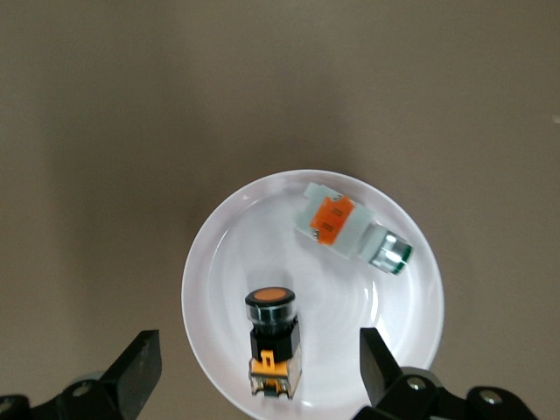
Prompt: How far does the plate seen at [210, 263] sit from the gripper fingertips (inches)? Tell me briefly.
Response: Around 4.3 inches to the plate seen at [210, 263].

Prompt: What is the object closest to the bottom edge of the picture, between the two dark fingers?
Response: It looks like a push-button switch with an orange top and a black and orange body.

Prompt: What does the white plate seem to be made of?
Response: It seems to be made of smooth, shiny plastic or ceramic.

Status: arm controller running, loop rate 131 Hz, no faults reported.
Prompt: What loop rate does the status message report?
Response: 131 Hz

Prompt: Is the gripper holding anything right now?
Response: No, its fingers are open and nothing is held between them.

